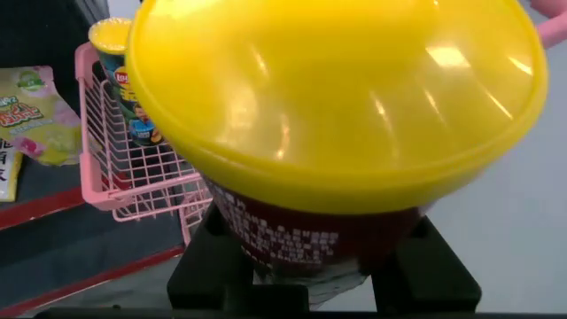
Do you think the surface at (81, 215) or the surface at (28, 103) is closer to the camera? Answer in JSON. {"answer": "surface at (28, 103)"}
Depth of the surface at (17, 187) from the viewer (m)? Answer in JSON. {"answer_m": 0.59}
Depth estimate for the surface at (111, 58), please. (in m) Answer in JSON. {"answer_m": 0.36}
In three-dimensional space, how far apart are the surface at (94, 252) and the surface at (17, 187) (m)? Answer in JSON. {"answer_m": 0.41}
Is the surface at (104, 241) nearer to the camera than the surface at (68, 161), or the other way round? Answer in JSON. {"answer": "surface at (68, 161)"}
